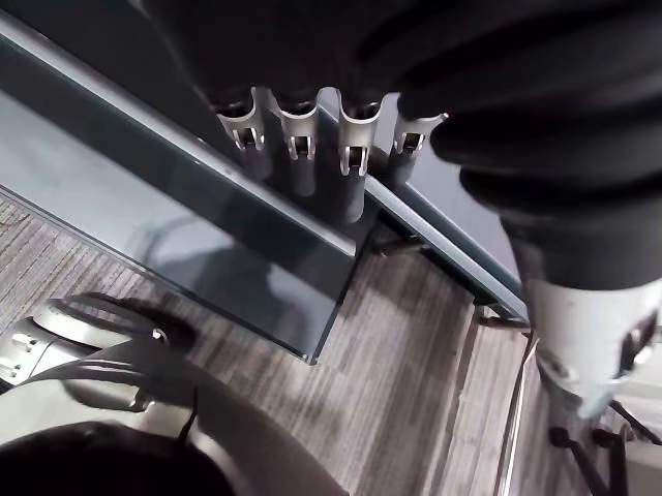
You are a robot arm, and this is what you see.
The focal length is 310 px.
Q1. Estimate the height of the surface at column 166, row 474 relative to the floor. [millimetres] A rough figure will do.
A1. 450 millimetres.

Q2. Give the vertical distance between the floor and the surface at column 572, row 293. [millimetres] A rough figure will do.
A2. 591 millimetres.

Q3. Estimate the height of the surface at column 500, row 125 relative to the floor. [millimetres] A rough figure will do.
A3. 599 millimetres.

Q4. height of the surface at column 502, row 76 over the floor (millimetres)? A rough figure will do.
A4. 606 millimetres.

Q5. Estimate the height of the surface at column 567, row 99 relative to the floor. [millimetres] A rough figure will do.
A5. 611 millimetres.

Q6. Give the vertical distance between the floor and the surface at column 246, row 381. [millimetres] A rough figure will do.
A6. 0 millimetres.

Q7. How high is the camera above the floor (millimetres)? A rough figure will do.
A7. 633 millimetres.

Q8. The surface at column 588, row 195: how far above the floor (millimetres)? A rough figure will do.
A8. 606 millimetres.

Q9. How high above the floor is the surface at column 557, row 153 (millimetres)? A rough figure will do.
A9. 606 millimetres.

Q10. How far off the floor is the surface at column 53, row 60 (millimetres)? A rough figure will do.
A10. 163 millimetres.

